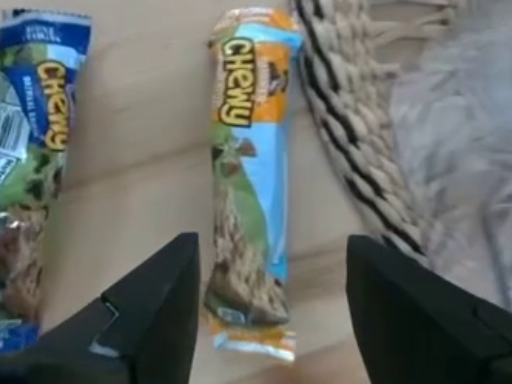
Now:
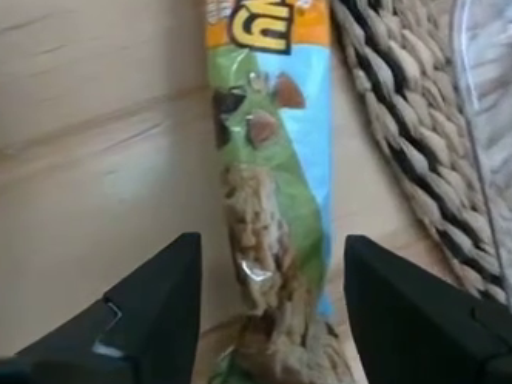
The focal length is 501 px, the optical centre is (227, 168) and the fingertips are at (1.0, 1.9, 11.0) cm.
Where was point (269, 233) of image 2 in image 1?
[228, 220]
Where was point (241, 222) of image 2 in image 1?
[216, 213]
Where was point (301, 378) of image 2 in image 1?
[244, 299]
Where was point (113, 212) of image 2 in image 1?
[167, 201]
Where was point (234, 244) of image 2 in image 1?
[214, 224]
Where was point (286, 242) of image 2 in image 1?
[238, 226]
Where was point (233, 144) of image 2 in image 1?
[216, 173]
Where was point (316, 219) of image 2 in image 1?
[261, 216]
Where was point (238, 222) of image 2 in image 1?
[215, 213]
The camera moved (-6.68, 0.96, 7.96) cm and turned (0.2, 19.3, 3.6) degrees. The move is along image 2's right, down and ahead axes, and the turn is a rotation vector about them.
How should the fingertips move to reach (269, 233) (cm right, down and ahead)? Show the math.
In image 1: (228, 220)
Lens distortion: small
With the camera's turn undone = (228, 220) rotated by (-0.2, -19.3, -3.6) degrees = (56, 230)
Parallax in x = 56 - 269 = -213 px
Pixels from centre = 56 - 227 = -171 px
Depth = (focal length * move right - pixels from centre * move ahead) / parallax = (501 * (-6.68) - (-171) * 7.96) / (-213) = (-3346.68 - (-1361.16)) / (-213) = -1985.52 / (-213) = 9.3 cm
Right of the camera = (x - centre x) * depth / focal length = (269 - 227) * 9.3 / 501 = 0.8 cm
Down from the camera = (y - centre y) * depth / focal length = (233 - 168) * 9.3 / 501 = 1.2 cm
From the fingertips = (right, down, depth) - fingertips = (0.8, 1.2, 9.3) - (1.0, 1.9, 11.0) = (-0.2, -0.7, -1.7) cm
Between the fingers? maybe
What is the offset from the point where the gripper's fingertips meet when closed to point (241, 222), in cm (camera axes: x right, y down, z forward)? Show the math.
In image 1: (216, 213)
Lens distortion: small
With the camera's turn undone = (216, 213) rotated by (-0.2, -19.3, -3.6) degrees = (42, 224)
Parallax in x = 42 - 241 = -199 px
Pixels from centre = 42 - 227 = -185 px
Depth = (focal length * move right - pixels from centre * move ahead) / parallax = (501 * (-6.68) - (-185) * 7.96) / (-199) = (-3346.68 - (-1472.6)) / (-199) = -1874.08 / (-199) = 9.4 cm
Right of the camera = (x - centre x) * depth / focal length = (241 - 227) * 9.4 / 501 = 0.3 cm
Down from the camera = (y - centre y) * depth / focal length = (222 - 168) * 9.4 / 501 = 1.0 cm
From the fingertips = (right, down, depth) - fingertips = (0.3, 1.0, 9.4) - (1.0, 1.9, 11.0) = (-0.7, -0.9, -1.6) cm
Between the fingers? maybe
